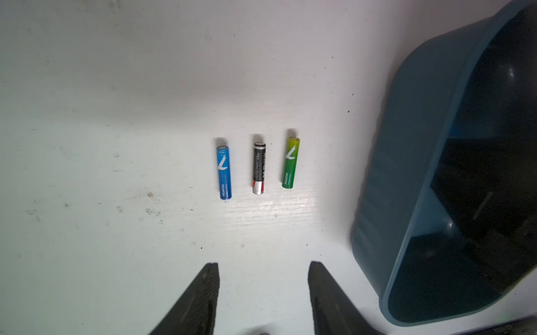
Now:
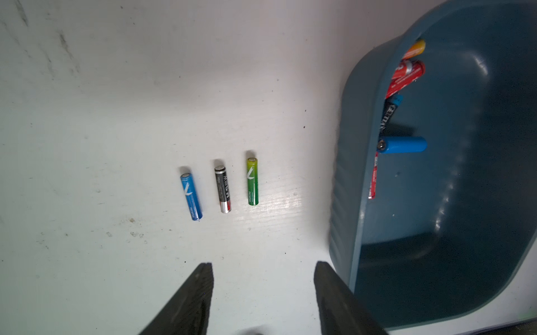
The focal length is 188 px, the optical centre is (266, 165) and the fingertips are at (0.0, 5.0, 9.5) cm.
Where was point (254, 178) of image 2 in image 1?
[294, 158]
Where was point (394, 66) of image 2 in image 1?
[485, 44]
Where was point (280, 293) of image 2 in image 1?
[294, 288]
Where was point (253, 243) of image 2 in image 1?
[277, 232]
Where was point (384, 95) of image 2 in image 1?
[469, 74]
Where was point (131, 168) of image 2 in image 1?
[160, 132]
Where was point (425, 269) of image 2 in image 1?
[438, 267]
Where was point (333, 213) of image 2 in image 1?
[365, 204]
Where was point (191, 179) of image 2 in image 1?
[227, 153]
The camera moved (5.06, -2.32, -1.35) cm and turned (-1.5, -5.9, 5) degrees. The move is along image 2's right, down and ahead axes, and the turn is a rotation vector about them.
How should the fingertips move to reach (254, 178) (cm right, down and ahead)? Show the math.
Same point in image 1: (294, 158)
Lens distortion: small
Without the rotation = (294, 158) rotated by (1.5, 5.9, -5) degrees = (313, 150)
Disparity in x = 313 − 254 = 59 px
Pixels from centre = 313 − 266 = 47 px
Depth = (focal length × move right − pixels from centre × move ahead) / disparity = (188 × 5.06 − 47 × (-1.35)) / 59 = (951.28 − (-63.45)) / 59 = 1014.73 / 59 = 17.2 cm
Right of the camera = (x − centre x) × depth / focal length = (254 − 266) × 17.2 / 188 = -1.1 cm
Down from the camera = (y − centre y) × depth / focal length = (178 − 165) × 17.2 / 188 = 1.2 cm
Offset = (right, down, depth) − fingertips = (-1.1, 1.2, 17.2) − (0.0, 5.0, 9.5) = (-1.1, -3.8, 7.7) cm
Between the fingers? no
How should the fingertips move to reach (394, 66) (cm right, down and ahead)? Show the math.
Same point in image 1: (485, 44)
Lens distortion: small
Without the rotation = (485, 44) rotated by (1.5, 5.9, -5) degrees = (528, -4)
Disparity in x = 528 − 394 = 134 px
Pixels from centre = 528 − 266 = 262 px
Depth = (focal length × move right − pixels from centre × move ahead) / disparity = (188 × 5.06 − 262 × (-1.35)) / 134 = (951.28 − (-353.7)) / 134 = 1304.98 / 134 = 9.7 cm
Right of the camera ≈ 6.6 cm
Down from the camera ≈ -4.8 cm
Offset = (right, down, depth) − fingertips = (6.6, -4.8, 9.7) − (0.0, 5.0, 9.5) = (6.6, -9.8, 0.2) cm
Between the fingers? no
